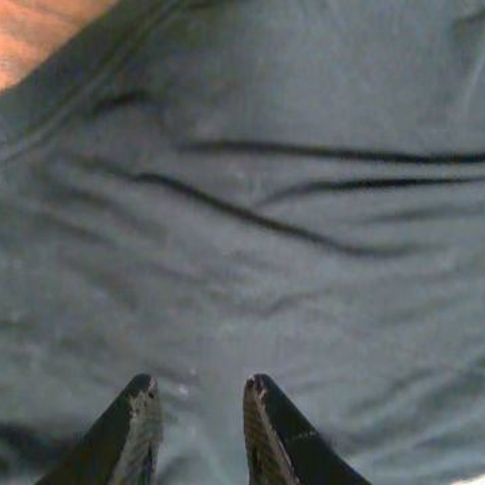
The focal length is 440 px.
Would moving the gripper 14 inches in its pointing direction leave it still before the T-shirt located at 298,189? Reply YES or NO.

NO.

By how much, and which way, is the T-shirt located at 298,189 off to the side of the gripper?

Right by 4.9 centimeters.

